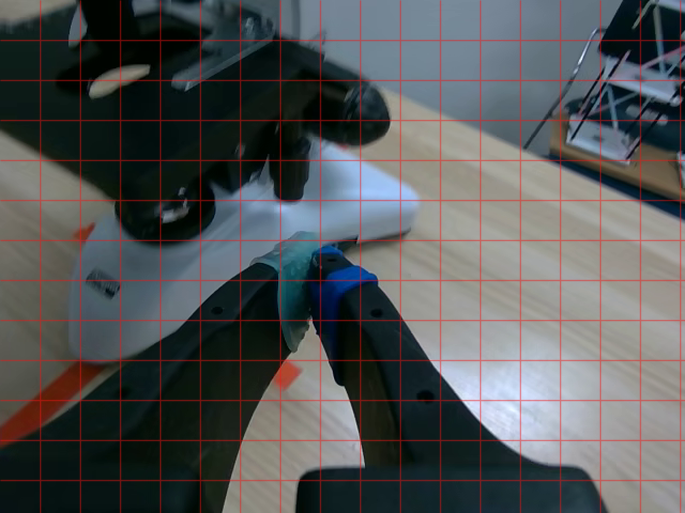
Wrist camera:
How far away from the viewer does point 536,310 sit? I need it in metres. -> 0.375 meters.
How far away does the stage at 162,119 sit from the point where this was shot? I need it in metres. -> 0.181 meters.
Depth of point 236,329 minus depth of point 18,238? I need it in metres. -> -0.263 meters.
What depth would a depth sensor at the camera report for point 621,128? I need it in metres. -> 1.127 meters.
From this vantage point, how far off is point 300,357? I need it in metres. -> 0.321 meters.
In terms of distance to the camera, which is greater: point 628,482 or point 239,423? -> Point 628,482.
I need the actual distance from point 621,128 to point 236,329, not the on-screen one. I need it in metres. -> 1.338 meters.
